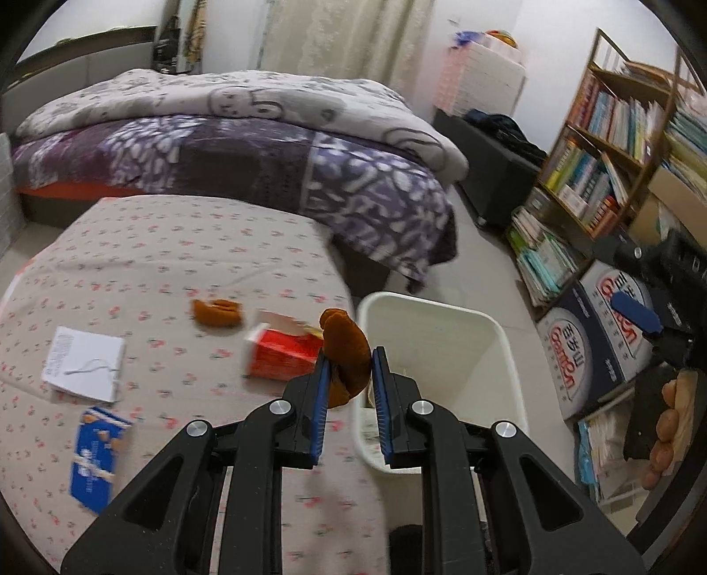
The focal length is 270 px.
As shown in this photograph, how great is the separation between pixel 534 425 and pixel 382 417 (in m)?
0.745

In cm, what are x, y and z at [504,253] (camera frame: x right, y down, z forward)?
(68.5, -16.5, 109.5)

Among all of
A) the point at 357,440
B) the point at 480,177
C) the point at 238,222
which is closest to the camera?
the point at 357,440

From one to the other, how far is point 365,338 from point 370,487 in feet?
0.575

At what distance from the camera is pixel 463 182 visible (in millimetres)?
1326

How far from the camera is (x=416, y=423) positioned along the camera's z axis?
0.072 meters

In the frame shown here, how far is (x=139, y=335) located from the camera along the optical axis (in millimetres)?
226

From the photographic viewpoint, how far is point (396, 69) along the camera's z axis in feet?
5.536

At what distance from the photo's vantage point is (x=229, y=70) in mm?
1713

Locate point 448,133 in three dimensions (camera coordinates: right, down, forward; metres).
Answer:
(0.667, -1.095, 1.607)

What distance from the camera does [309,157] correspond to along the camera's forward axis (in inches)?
16.64

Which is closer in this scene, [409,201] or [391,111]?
[409,201]

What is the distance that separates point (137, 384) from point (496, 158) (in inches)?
52.96

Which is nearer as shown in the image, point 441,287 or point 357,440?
point 357,440

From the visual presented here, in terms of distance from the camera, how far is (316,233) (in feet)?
1.361

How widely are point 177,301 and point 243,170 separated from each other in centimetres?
27.0

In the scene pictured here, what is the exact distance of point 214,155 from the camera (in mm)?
400

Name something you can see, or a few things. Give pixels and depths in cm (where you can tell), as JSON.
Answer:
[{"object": "bookshelf", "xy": [619, 132]}, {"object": "red carton", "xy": [283, 356], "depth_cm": 22.0}, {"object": "white paper slip", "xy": [84, 362]}, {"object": "cherry-print tablecloth", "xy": [176, 239], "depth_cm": 32.1}, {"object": "brown crumpled scrap", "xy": [347, 349], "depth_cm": 10.8}, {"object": "white bin", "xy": [499, 349], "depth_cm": 35.3}]
